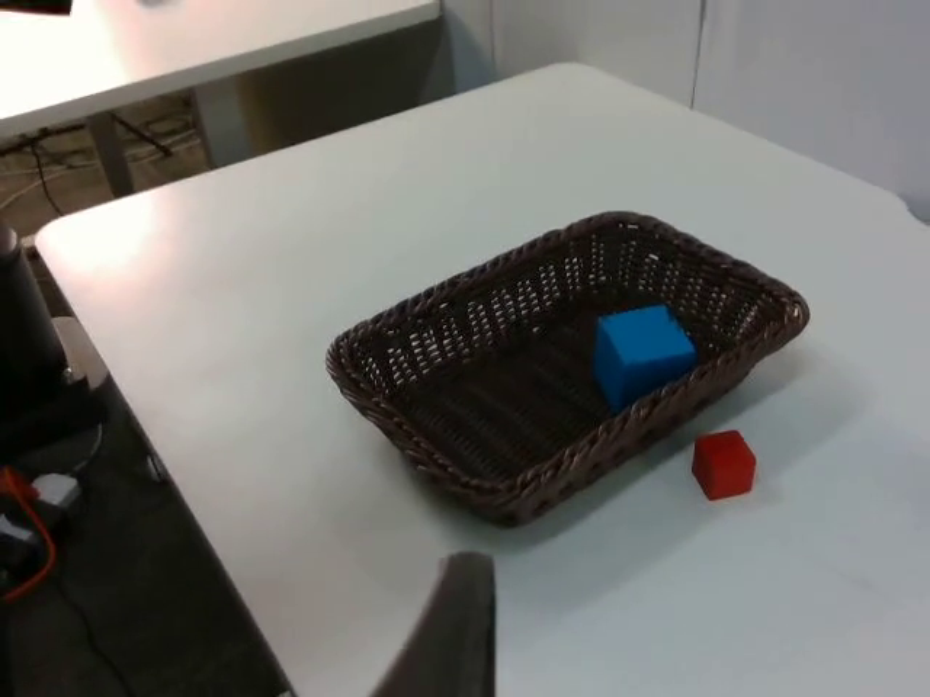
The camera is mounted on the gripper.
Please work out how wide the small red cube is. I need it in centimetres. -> 4.0 cm
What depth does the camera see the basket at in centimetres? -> 64.3 cm
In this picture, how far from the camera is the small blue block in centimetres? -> 56.8 cm
